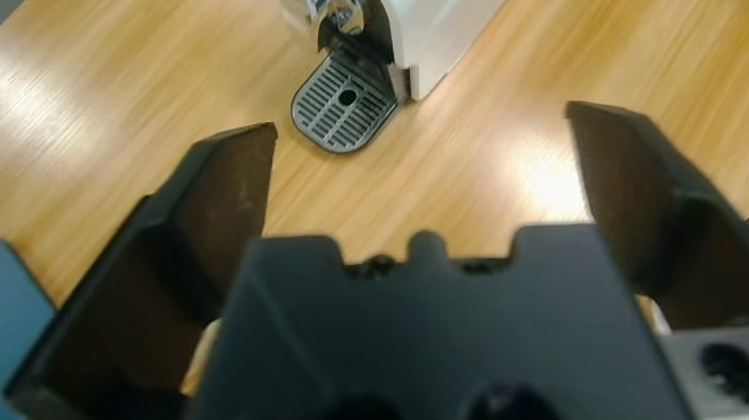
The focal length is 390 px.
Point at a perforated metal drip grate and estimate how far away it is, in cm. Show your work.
Location: (339, 108)
Edges: (305, 83), (374, 133)
Span in pixels = √((374 - 305)² + (133 - 83)²) = 85 px
Physical span ≈ 8.2 cm
Distance = focal length · physical span / span in pixels = 390 · 8.2 / 85 = 37.6 cm
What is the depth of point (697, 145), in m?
0.386
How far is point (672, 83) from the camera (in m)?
0.400
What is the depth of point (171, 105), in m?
0.390
